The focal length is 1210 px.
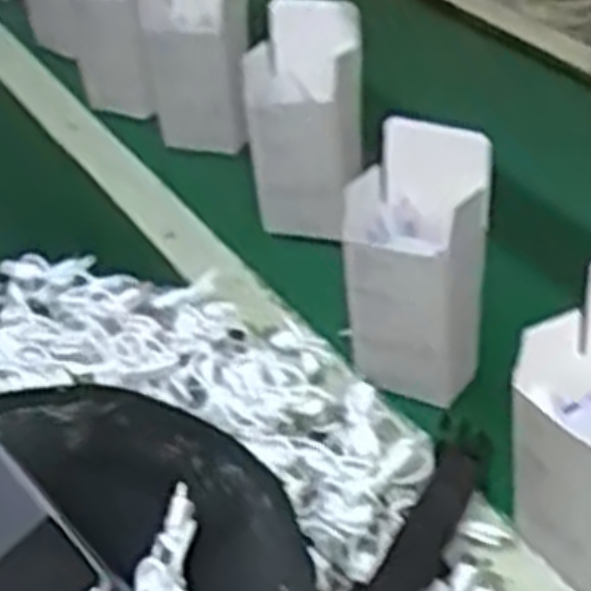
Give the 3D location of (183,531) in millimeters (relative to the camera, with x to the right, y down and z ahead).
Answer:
(-50, 105, 540)

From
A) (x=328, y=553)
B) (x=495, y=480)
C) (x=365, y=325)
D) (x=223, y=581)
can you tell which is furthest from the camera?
(x=365, y=325)

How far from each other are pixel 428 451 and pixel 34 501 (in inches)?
8.10

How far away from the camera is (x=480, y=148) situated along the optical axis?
65.2 cm

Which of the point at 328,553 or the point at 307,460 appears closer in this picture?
the point at 328,553

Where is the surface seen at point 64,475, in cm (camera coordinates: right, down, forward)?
(-12.1, 9.4, 64.2)

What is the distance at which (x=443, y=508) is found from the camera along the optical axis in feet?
1.859

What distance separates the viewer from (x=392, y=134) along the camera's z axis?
662 millimetres

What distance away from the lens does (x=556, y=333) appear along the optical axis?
0.551 meters

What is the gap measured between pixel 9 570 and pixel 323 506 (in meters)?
0.154

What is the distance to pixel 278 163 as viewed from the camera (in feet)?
2.818

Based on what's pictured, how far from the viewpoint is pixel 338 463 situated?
638 mm

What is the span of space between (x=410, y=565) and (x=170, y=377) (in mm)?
200

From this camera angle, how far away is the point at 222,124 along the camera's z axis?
1.043 metres

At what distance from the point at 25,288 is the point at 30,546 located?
0.940ft

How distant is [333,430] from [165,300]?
0.158 meters

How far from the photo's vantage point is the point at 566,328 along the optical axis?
55.2 centimetres

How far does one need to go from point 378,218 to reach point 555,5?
58.9 centimetres

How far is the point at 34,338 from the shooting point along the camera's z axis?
0.745 meters

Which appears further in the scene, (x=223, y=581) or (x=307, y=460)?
(x=307, y=460)

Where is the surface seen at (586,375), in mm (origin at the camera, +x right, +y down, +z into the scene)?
(136, 37, 558)

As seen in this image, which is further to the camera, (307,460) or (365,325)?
(365,325)

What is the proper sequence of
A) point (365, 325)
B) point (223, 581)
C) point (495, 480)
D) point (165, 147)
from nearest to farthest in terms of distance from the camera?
point (223, 581) → point (495, 480) → point (365, 325) → point (165, 147)
